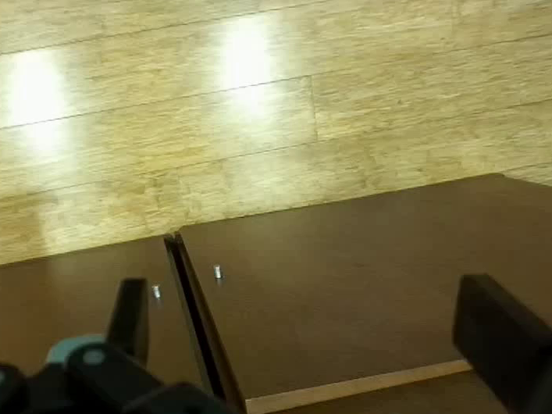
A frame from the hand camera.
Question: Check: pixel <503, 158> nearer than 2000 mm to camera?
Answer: yes

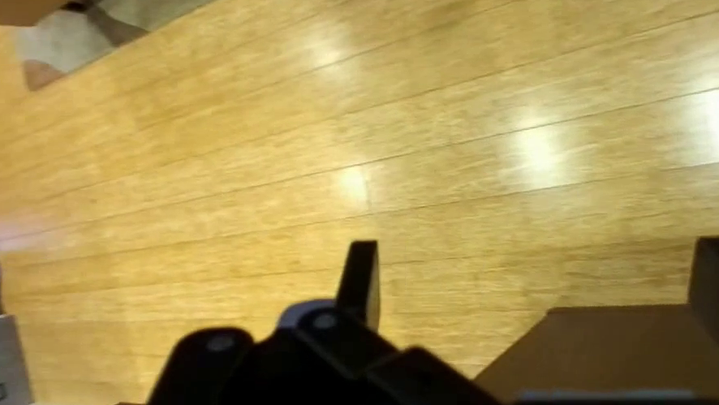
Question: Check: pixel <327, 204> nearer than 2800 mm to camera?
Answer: yes

